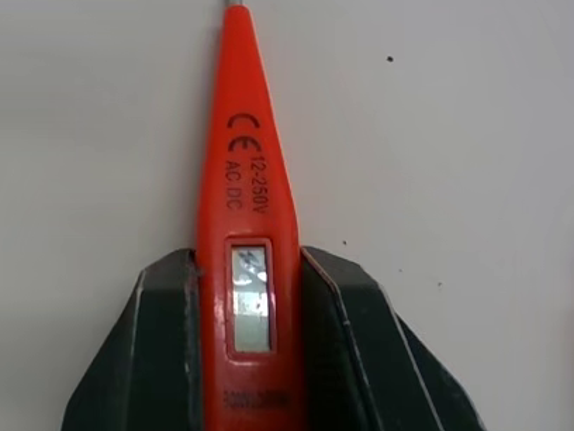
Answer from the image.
What's the straight distance from point column 398, row 379 over to point column 500, row 337, in mm? Reply in plain English.
Measured in 3D, the distance from point column 398, row 379 to point column 500, row 337 is 52 millimetres.
How far from point column 173, row 10 is point column 224, row 148, in mm? Reply in plain English.
Measured point to point, point column 224, row 148 and point column 173, row 10 are 45 millimetres apart.
Estimate the distance from the camera to point column 224, row 323. In mm, please. Reply in plain English.
Point column 224, row 323 has a depth from the camera of 83 millimetres.
Tell me the distance between the camera and point column 398, row 379. In mm, please. Reply in plain English.
From where the picture was taken, point column 398, row 379 is about 65 millimetres away.
What distance is point column 173, row 10 from the camera at, in mm? Reply in plain English.
The image puts point column 173, row 10 at a depth of 122 millimetres.
